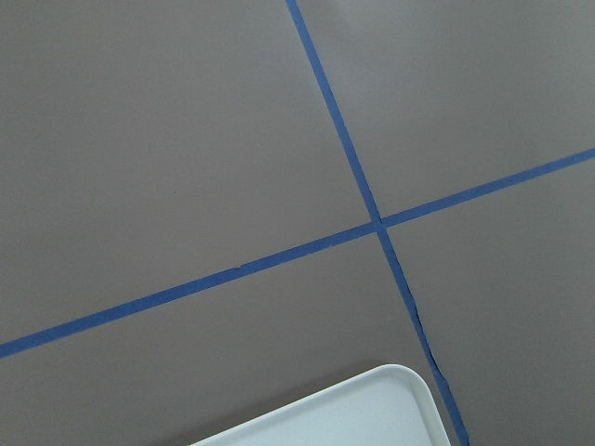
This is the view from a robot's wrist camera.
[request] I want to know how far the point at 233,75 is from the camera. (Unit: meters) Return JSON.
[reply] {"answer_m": 0.405}
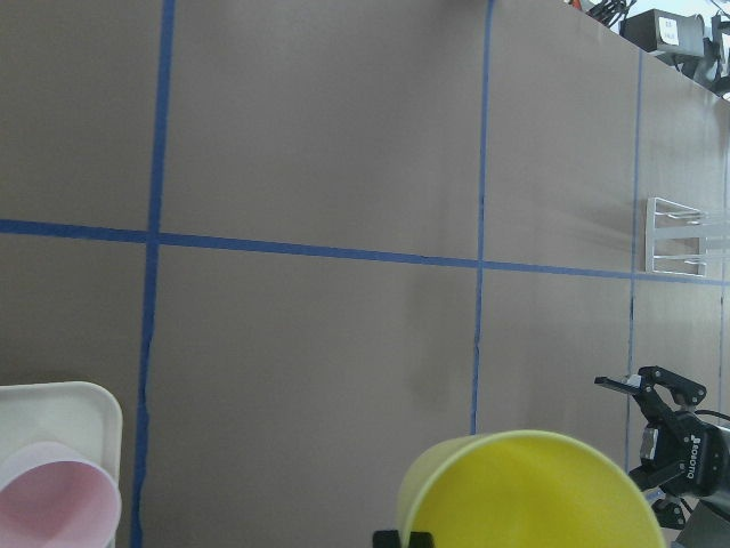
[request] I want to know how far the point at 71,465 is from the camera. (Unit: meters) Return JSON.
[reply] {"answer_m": 0.380}
